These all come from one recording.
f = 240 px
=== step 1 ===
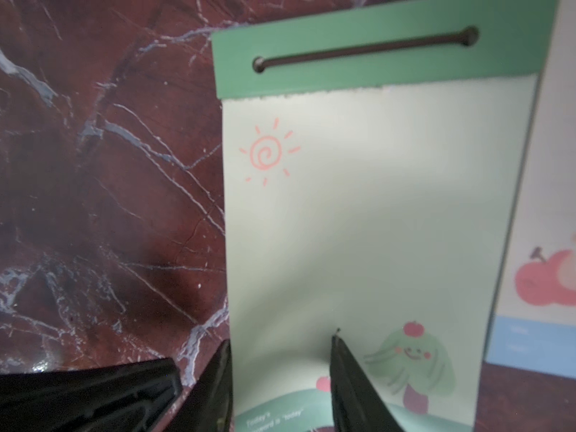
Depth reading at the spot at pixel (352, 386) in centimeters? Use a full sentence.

Seen from the camera, the spot at pixel (352, 386) lies at a depth of 7.1 centimetres.

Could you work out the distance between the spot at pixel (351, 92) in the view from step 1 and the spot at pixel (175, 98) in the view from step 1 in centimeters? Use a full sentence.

The distance separating the spot at pixel (351, 92) in the view from step 1 and the spot at pixel (175, 98) in the view from step 1 is roughly 7.6 centimetres.

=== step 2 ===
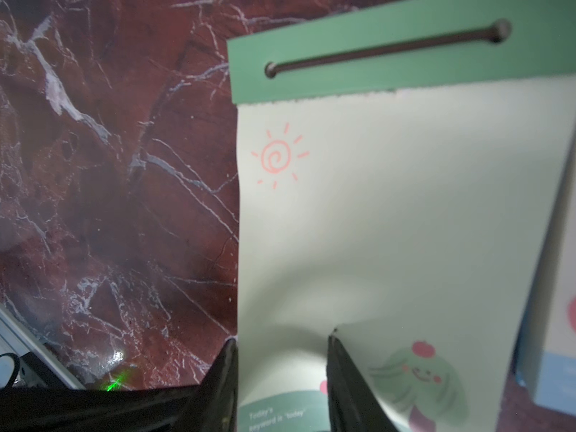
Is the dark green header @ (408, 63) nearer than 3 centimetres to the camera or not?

No

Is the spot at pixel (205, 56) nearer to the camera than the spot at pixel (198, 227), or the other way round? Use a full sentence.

The nearer to the camera, of the spot at pixel (198, 227) and the spot at pixel (205, 56), is the spot at pixel (205, 56).

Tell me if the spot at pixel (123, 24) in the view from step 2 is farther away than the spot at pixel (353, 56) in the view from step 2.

Yes

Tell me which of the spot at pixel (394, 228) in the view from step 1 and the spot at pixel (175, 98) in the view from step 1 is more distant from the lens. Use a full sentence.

Looking at the spot at pixel (394, 228) in the view from step 1 and the spot at pixel (175, 98) in the view from step 1, the one further back is the spot at pixel (175, 98) in the view from step 1.

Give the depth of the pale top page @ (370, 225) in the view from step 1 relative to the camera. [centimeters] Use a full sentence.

The camera's distance to the pale top page @ (370, 225) in the view from step 1 comes out to 8.5 centimetres.

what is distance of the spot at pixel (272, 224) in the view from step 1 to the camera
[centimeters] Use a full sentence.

From where the picture was taken, the spot at pixel (272, 224) in the view from step 1 is about 9.4 centimetres away.

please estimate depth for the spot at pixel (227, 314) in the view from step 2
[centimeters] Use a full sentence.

From the lens, the spot at pixel (227, 314) in the view from step 2 is about 13.6 centimetres away.

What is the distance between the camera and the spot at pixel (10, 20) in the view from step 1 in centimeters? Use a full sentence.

The distance between the lens and the spot at pixel (10, 20) in the view from step 1 is 11.3 centimetres.

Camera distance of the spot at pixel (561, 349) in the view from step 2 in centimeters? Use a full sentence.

From where the picture was taken, the spot at pixel (561, 349) in the view from step 2 is about 6.9 centimetres away.

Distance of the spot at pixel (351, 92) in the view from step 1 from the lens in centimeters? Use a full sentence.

The spot at pixel (351, 92) in the view from step 1 lies at roughly 7.8 centimetres from the camera.

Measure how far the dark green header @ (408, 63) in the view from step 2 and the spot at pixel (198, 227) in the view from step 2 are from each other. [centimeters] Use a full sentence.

Measured in 3D, the distance from the dark green header @ (408, 63) in the view from step 2 to the spot at pixel (198, 227) in the view from step 2 is 11.3 centimetres.

